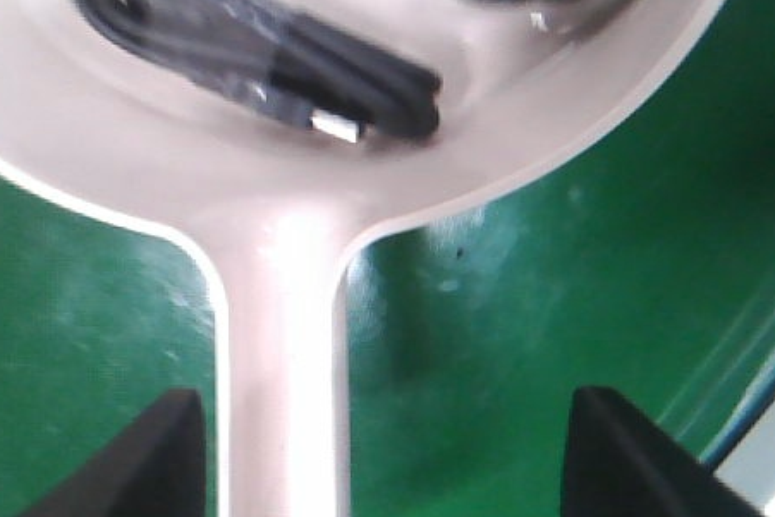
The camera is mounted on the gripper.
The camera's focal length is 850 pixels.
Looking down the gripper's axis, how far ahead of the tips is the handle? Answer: The handle: 6.5 cm.
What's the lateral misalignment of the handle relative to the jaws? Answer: Around 2.5 cm left.
